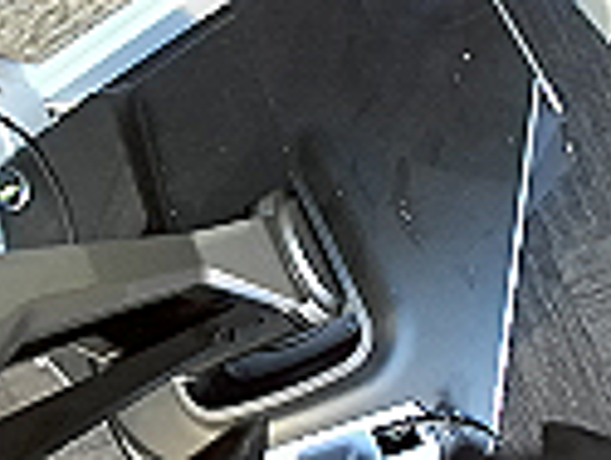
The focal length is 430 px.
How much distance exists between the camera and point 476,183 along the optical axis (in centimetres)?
37.9

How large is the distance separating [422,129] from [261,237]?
0.190 m

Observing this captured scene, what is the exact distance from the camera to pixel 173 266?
24.6 centimetres

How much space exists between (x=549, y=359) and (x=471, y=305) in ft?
1.206

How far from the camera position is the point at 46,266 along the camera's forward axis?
0.176 metres

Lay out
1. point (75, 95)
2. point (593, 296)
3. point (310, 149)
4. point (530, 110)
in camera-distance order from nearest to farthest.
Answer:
point (530, 110) < point (310, 149) < point (593, 296) < point (75, 95)

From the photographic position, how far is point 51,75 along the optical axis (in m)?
0.809

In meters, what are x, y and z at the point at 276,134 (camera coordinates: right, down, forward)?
(-0.032, -0.108, 0.486)

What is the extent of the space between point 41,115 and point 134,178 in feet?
1.479

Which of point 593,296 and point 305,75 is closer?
point 305,75

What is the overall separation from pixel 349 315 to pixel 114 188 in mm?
321

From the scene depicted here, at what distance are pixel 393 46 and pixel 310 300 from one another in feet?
0.852

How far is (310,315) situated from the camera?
36.1 cm

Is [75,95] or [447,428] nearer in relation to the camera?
[447,428]

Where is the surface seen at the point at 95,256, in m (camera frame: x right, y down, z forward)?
(-0.095, 0.012, 0.199)

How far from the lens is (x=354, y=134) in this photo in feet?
1.388

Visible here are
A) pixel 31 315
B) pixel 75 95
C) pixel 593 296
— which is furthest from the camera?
pixel 75 95

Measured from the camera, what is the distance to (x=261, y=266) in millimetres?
313

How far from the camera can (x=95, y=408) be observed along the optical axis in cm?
17.5

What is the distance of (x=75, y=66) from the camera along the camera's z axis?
0.796 metres

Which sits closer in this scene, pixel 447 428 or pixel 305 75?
pixel 447 428

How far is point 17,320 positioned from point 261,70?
0.376 meters

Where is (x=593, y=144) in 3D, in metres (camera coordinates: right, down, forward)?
(0.424, -0.126, 0.601)
